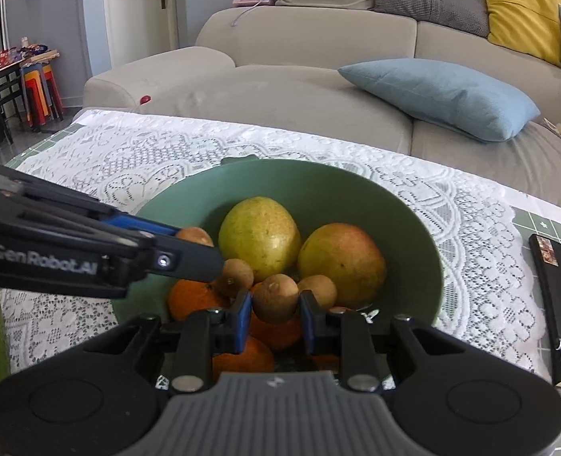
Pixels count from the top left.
Input: How far does point (x=230, y=323) lie from the point of view of this shot? Use cm. Return JSON.
Output: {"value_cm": 10.6}
Input: Estimate how far from the lens point (x=361, y=4) is. Use cm. Return JSON.
Output: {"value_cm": 94.2}
Input: Find the distance between point (x=95, y=189) and the camera. Use cm. Return JSON.
Output: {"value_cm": 36.3}
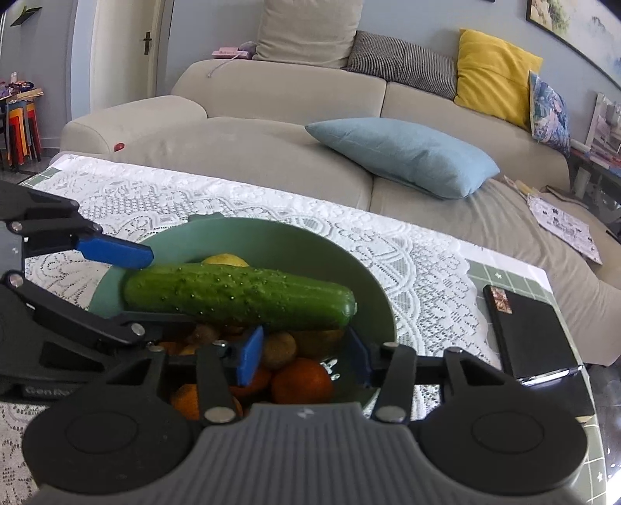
Input: How far does point (x=540, y=384) lie from the point of view of this shot? Use cm. Return JSON.
Output: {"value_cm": 20.9}
Input: Estimate how far from the lens point (x=234, y=166) is. Use cm. Return JSON.
Output: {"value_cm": 58.3}
Input: Find the distance between point (x=299, y=314) and the camera. Use cm. Return JSON.
Output: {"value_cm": 16.6}
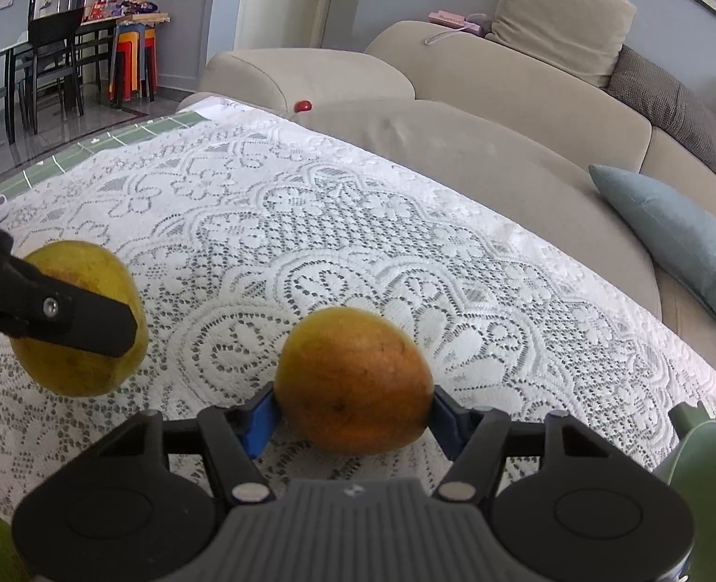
Input: How far does point (x=303, y=253) lie from the point of view of this shot? Use cm. Return JSON.
Output: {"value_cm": 25.3}
Input: Estimate how far from the lens point (x=73, y=311) is. Use cm. Return JSON.
Output: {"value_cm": 7.8}
Input: Find the distance between point (x=126, y=134) and the camera. Use cm. Return JSON.
Output: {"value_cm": 38.9}
